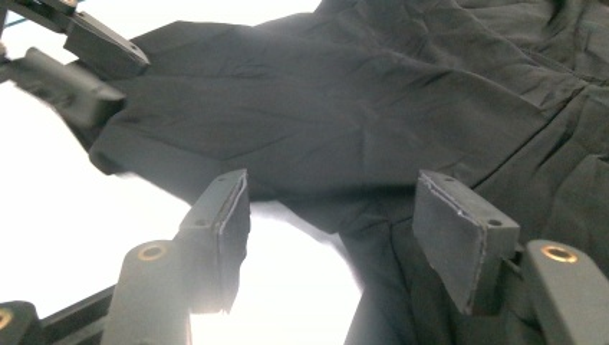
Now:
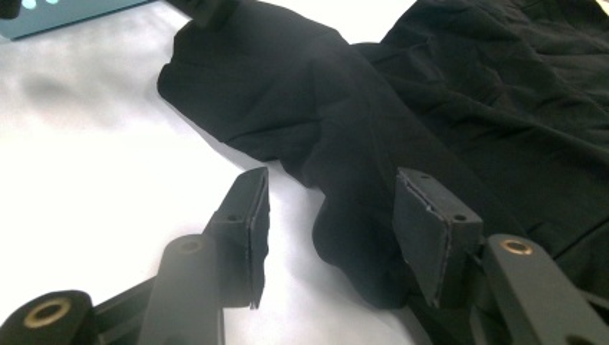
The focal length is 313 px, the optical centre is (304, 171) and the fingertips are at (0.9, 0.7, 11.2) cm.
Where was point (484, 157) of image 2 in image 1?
[412, 103]
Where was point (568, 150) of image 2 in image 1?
[480, 89]
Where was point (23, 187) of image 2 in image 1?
out of view
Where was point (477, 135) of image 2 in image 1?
[405, 85]
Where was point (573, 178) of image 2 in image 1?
[489, 111]
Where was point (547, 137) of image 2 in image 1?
[463, 79]
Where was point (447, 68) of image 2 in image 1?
[378, 26]
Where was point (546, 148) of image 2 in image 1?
[463, 90]
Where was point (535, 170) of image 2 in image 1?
[456, 108]
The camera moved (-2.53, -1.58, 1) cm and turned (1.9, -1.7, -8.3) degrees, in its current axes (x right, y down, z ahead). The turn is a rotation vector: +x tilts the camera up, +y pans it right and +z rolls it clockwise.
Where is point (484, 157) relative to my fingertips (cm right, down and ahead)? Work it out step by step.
In image 1: (412, 103)
Lens distortion: small
Corrected for the turn = (412, 103) rotated by (-1.9, 1.7, 8.3) degrees = (430, 130)
Parallax in x = 430 - 484 = -54 px
Pixels from centre = 430 - 304 = 126 px
Depth = (focal length * move right - pixels from centre * move ahead) / parallax = (313 * (-2.53) - 126 * 1) / (-54) = (-791.89 - 126) / (-54) = -917.89 / (-54) = 17.0 cm
Right of the camera = (x - centre x) * depth / focal length = (484 - 304) * 17.0 / 313 = 9.8 cm
Down from the camera = (y - centre y) * depth / focal length = (157 - 171) * 17.0 / 313 = -0.8 cm
From the fingertips = (right, down, depth) - fingertips = (9.8, -0.8, 17.0) - (0.9, 0.7, 11.2) = (8.9, -1.5, 5.8) cm
Between the fingers? no
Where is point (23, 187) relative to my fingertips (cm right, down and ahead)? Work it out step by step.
In image 1: out of view, so can't triangulate
Depth: about 16.5 cm
Right of the camera = (x - centre x) * depth / focal length = (23 - 304) * 16.5 / 313 = -14.8 cm
Down from the camera = (y - centre y) * depth / focal length = (187 - 171) * 16.5 / 313 = 0.8 cm
From the fingertips = (right, down, depth) - fingertips = (-14.8, 0.8, 16.5) - (0.9, 0.7, 11.2) = (-15.7, 0.1, 5.3) cm
Between the fingers? no
